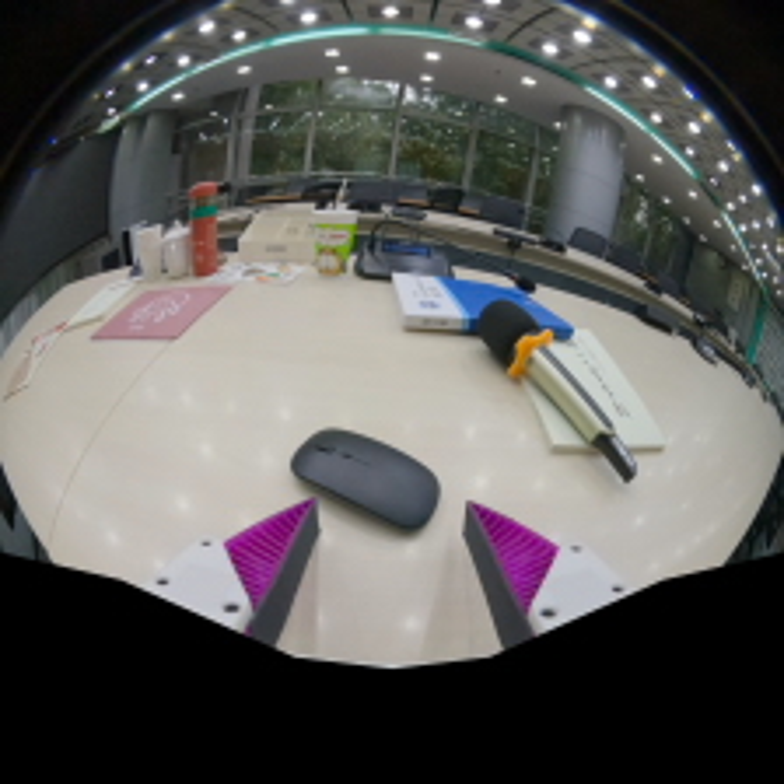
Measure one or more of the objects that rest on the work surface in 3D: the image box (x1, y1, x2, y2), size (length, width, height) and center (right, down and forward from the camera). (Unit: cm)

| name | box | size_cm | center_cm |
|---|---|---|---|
| black computer mouse | [290, 430, 441, 528] | [10.4, 4.7, 2.4] | [-1.8, 6.4, 21.3] |

